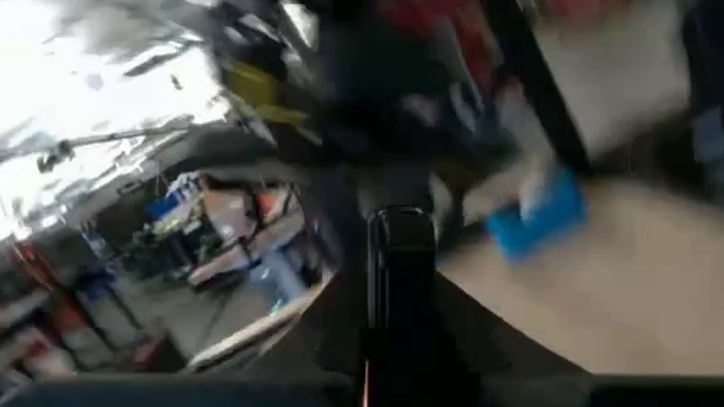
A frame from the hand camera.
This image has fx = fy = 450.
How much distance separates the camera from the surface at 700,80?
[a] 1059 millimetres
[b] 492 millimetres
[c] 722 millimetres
[c] 722 millimetres
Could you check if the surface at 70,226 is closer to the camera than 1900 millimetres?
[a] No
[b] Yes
[a] No
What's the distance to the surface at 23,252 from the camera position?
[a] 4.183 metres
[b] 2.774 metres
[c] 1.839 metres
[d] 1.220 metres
[a] 4.183 metres
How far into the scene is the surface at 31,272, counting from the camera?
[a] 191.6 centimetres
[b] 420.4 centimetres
[b] 420.4 centimetres
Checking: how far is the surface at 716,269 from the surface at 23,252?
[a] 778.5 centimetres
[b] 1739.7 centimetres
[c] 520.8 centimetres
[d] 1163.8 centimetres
[c] 520.8 centimetres
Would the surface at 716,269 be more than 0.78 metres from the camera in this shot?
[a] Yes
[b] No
[b] No
